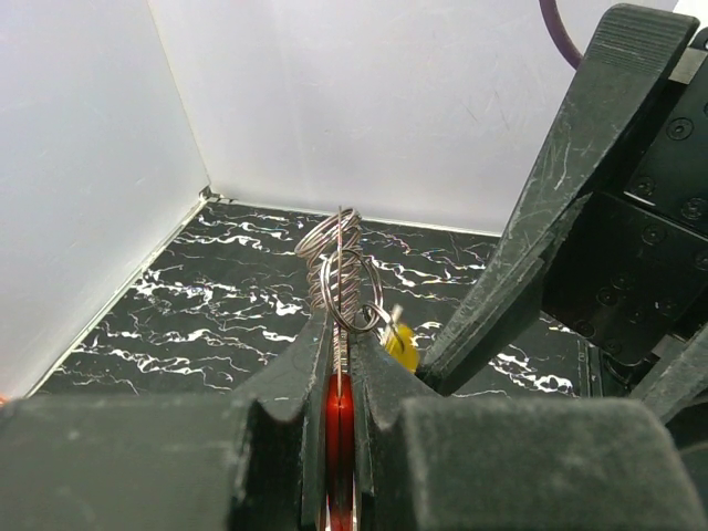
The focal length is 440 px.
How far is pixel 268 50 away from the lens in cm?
69.0

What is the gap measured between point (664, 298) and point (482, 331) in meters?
0.069

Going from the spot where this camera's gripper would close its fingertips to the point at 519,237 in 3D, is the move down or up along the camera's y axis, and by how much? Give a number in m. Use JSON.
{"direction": "up", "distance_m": 0.027}

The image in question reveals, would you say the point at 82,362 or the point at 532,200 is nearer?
the point at 532,200

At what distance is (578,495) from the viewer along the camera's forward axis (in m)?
0.029

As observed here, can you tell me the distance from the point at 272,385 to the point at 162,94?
0.840 meters

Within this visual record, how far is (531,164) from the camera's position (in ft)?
2.201

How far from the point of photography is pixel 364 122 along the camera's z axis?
2.363 ft

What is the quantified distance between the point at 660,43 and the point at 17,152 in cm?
70.1

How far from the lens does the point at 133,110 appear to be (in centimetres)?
73.2

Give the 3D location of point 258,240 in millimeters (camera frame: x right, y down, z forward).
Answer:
(-161, -51, 796)

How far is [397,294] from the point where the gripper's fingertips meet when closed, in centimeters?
52.1

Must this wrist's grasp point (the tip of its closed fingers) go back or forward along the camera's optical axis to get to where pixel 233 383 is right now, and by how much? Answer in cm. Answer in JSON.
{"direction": "forward", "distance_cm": 42.5}

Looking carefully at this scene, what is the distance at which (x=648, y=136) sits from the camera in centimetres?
12.7

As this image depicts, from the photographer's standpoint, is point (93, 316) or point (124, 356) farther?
point (93, 316)

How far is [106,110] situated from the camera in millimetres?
685

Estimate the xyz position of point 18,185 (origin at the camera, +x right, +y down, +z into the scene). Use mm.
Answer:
(-443, -112, 579)

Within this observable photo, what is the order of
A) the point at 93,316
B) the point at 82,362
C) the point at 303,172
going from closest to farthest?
the point at 82,362 → the point at 93,316 → the point at 303,172

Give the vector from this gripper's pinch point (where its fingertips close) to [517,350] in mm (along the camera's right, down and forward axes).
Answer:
(228, 89, 423)

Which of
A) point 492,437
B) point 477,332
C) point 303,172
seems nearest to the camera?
point 492,437

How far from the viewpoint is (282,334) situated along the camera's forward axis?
0.630 m

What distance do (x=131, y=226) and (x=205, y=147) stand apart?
0.230m

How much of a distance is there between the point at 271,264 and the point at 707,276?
65.9cm

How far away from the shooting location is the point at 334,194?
85.0 centimetres

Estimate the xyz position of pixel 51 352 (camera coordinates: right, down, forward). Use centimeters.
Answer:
(-43.9, 12.5, 64.0)

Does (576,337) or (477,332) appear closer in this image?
(477,332)

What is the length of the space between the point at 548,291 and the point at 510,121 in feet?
1.813
